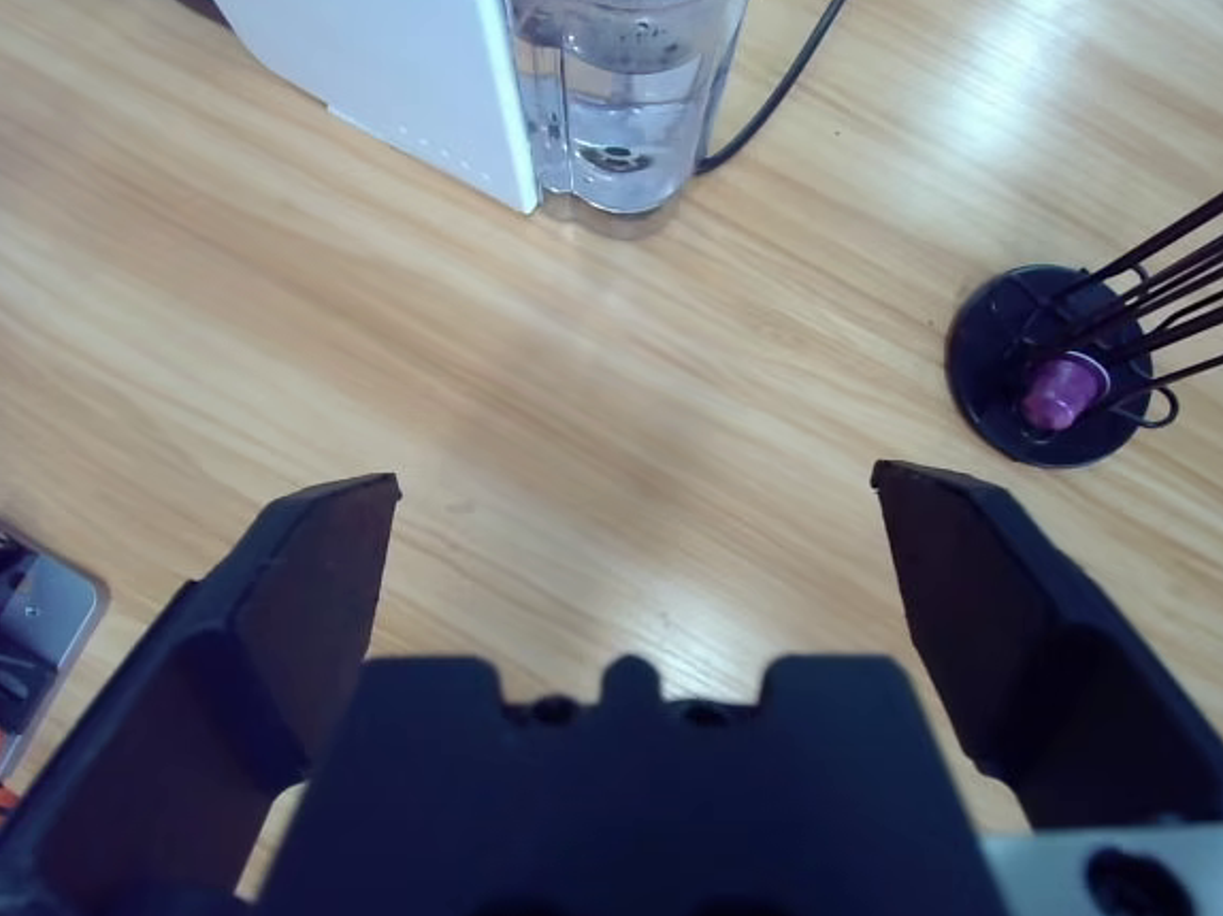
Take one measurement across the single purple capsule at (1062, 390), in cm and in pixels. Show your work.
Physical span ≈ 2.9 cm
Edges: (1042, 367), (1082, 414)
Span in the image = √((1082 − 1042)² + (414 − 367)²) = 62 px
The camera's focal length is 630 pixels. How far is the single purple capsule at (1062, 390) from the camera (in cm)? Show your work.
Depth = focal length × physical span ÷ span in the image = 630 × 2.9 ÷ 62 = 29.5 cm
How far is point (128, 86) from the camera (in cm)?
33.7
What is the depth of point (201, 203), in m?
0.332
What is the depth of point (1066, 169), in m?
0.354
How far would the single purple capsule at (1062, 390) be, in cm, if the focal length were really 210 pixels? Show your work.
Depth = focal length × physical span ÷ span in the image = 210 × 2.9 ÷ 62 = 9.8 cm
